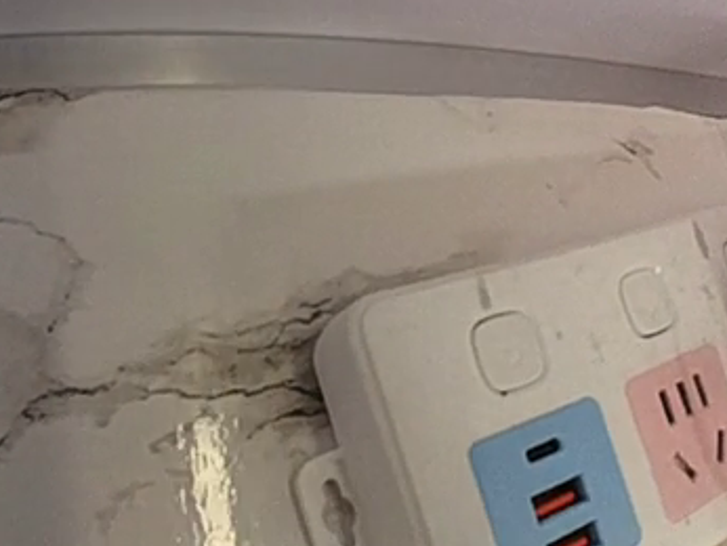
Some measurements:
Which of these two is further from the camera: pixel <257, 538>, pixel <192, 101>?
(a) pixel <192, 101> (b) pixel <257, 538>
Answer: (a) pixel <192, 101>
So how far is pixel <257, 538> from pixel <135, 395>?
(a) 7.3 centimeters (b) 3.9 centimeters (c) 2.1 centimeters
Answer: (b) 3.9 centimeters
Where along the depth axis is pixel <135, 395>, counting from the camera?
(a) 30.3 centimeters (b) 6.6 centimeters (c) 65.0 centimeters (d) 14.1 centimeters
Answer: (d) 14.1 centimeters
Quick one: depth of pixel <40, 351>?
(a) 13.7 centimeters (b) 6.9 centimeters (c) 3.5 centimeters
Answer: (a) 13.7 centimeters
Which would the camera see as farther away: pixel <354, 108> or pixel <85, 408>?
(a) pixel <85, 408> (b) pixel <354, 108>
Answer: (b) pixel <354, 108>
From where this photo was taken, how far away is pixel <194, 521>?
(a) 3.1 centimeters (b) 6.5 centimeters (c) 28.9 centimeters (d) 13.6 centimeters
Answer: (d) 13.6 centimeters
